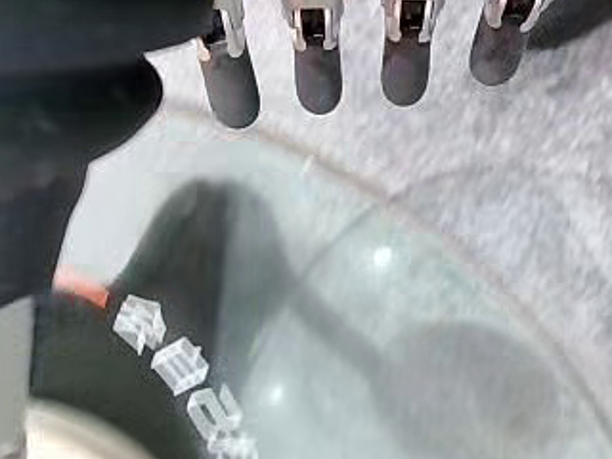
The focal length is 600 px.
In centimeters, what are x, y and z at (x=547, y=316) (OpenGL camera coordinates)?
(27.3, -9.9, -66.8)

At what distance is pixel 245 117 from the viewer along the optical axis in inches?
6.05

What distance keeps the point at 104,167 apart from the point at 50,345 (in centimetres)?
10.2

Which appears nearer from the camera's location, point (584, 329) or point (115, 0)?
point (115, 0)

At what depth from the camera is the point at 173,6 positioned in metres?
0.06

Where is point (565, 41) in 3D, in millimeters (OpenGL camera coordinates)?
(251, 182, -574)

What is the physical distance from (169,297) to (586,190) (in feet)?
1.56

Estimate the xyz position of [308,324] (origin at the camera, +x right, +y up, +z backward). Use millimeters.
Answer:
(2, -46, -292)

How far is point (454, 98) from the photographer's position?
0.62 metres

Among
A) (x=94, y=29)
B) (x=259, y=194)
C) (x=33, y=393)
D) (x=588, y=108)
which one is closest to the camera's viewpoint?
(x=94, y=29)

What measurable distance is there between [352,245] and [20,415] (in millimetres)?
216

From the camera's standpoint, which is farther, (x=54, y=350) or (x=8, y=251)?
(x=54, y=350)

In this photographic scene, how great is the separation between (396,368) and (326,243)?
70 millimetres

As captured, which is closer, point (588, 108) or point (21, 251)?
point (21, 251)

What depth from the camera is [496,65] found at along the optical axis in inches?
6.21

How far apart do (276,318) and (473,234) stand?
422 millimetres

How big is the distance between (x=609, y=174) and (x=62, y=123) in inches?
25.20

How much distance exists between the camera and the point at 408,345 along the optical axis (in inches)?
11.15

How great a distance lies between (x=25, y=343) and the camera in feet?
0.21

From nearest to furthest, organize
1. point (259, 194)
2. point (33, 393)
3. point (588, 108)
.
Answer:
point (259, 194)
point (33, 393)
point (588, 108)

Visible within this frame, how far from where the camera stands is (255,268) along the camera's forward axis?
291 millimetres

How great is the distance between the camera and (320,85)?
167mm

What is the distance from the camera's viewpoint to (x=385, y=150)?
2.183 ft
